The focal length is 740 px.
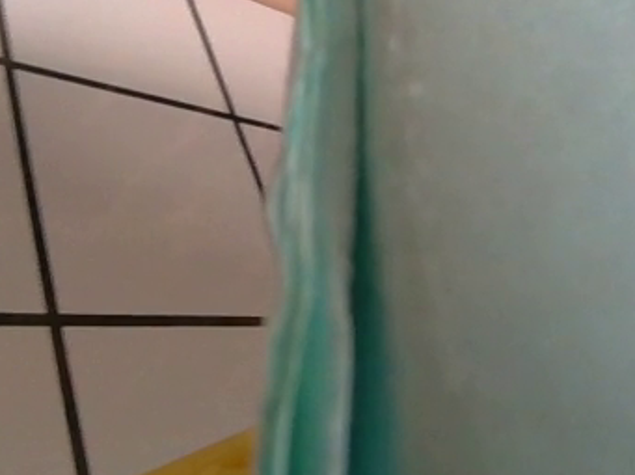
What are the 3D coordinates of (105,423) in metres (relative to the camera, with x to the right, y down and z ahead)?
(-0.056, 0.049, 0.197)

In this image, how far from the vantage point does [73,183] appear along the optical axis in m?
0.238

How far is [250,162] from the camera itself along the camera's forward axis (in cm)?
30.7

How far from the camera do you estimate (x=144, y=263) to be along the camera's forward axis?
238mm

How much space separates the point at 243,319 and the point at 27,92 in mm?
107

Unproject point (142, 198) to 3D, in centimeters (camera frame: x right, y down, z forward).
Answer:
(-6.1, -1.4, 25.4)

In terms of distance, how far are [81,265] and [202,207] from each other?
0.061 meters

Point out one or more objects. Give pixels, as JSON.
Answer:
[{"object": "card", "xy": [609, 280]}]

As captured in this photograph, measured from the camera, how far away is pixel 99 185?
24.5 centimetres

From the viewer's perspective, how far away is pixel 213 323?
0.242 m

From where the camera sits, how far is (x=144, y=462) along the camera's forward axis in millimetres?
198

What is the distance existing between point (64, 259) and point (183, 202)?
5.8 centimetres

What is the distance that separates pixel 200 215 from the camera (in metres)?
0.269

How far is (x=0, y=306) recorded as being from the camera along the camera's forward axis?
197 millimetres
